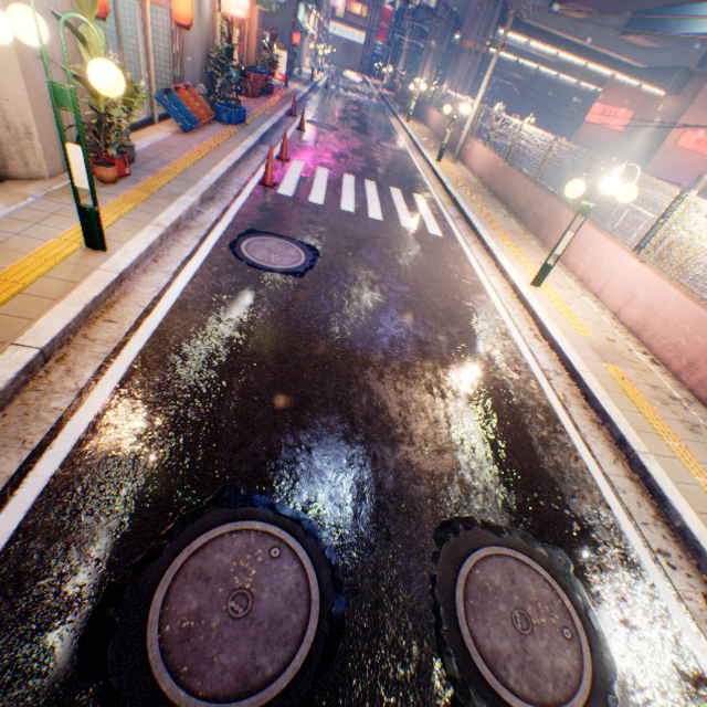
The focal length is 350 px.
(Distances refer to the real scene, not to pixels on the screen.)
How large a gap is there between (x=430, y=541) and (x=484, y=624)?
0.63 meters

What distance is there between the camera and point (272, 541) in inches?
103

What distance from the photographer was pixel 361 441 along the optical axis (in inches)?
138

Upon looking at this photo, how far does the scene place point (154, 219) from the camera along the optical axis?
5273 mm

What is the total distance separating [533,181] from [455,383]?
29.8 ft

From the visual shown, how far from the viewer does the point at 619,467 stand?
13.6 ft

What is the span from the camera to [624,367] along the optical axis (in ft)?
18.5

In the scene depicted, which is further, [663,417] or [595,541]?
[663,417]

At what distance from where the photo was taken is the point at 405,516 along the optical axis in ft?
9.93

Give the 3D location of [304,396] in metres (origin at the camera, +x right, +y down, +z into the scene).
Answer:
(-0.52, 0.45, 3.74)

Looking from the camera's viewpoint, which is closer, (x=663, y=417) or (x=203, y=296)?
(x=203, y=296)

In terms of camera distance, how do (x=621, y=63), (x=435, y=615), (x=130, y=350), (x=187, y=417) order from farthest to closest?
(x=621, y=63) > (x=130, y=350) > (x=187, y=417) > (x=435, y=615)

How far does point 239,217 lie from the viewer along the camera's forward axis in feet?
21.6

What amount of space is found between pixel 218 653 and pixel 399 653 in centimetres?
114

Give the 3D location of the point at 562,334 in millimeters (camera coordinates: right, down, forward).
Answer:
(3525, -326, 5953)

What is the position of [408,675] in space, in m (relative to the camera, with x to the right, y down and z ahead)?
(0.35, 2.04, 2.24)

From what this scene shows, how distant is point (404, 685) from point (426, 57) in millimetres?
47449

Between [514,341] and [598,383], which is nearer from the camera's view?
[598,383]

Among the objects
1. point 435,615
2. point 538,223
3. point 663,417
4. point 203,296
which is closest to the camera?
point 435,615

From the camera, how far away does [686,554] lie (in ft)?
11.3

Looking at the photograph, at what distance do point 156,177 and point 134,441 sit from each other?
219 inches

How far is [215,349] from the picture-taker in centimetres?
391

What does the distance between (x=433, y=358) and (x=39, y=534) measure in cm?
419
